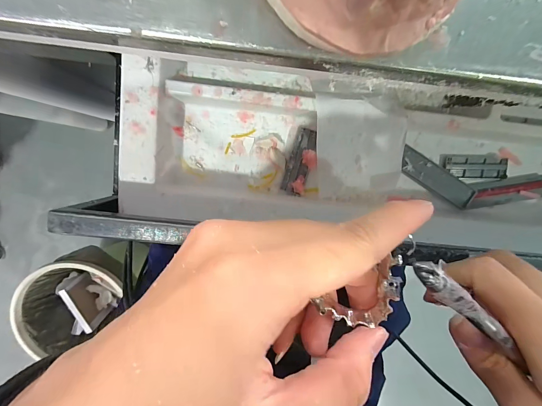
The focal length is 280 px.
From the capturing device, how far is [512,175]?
0.270 metres

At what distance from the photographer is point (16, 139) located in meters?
0.885

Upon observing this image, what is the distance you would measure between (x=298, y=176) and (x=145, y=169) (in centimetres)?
13.2

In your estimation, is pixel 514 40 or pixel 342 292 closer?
pixel 342 292

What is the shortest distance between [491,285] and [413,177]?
0.147m

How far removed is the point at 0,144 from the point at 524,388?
4.121 feet

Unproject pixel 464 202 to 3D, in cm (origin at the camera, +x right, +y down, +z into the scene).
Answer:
(18.5, -0.1, 26.9)

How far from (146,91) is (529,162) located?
35.8 centimetres

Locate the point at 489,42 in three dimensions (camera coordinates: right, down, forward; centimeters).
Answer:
(33.4, -24.7, 43.0)

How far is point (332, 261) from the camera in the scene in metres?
0.081

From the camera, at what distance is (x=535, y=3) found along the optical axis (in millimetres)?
373

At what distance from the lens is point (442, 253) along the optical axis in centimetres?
19.6

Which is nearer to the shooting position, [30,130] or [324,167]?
[324,167]

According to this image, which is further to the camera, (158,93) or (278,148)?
(278,148)

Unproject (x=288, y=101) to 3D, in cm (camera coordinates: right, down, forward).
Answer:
(1.4, -8.3, 23.0)

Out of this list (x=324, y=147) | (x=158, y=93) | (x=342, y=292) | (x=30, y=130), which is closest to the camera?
(x=342, y=292)

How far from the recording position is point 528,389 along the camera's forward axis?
12.4 centimetres

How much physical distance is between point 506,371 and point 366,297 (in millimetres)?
80

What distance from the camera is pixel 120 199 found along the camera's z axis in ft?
0.757

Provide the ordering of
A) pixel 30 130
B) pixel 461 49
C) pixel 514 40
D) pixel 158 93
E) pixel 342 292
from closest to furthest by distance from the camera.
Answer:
pixel 342 292 → pixel 158 93 → pixel 514 40 → pixel 461 49 → pixel 30 130

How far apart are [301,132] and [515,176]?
212mm

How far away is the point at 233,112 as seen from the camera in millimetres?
255

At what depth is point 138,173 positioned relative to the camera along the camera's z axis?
8.93 inches
